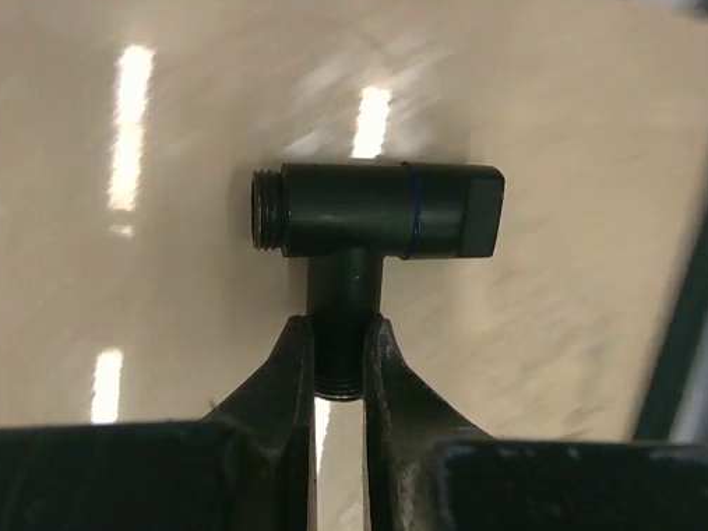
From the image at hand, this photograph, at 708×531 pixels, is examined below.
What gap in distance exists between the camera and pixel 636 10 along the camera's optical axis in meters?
0.160

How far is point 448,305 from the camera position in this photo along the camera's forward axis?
17.0 cm

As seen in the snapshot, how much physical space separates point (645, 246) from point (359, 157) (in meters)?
0.102

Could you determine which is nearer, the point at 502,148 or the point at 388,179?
the point at 388,179

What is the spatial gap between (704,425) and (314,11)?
0.203 metres

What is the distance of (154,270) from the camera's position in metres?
0.147

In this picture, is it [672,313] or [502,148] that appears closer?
[502,148]

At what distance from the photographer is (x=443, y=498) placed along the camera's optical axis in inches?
1.25

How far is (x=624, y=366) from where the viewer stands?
19.2 centimetres

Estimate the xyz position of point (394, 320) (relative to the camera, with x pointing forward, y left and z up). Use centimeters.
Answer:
(16.7, -1.2, -1.7)

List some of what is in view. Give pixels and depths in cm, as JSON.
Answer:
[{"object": "small black T-shaped fitting", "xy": [372, 211], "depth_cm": 12.7}]

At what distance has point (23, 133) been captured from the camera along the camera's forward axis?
13.2 cm

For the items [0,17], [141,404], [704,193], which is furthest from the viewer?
[704,193]

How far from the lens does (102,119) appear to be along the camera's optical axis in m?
0.135

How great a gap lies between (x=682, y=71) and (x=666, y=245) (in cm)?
5.5

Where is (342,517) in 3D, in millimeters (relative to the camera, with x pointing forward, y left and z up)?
(181, 4, -83)

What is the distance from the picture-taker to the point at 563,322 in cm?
18.1

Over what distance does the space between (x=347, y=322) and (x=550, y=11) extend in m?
0.105
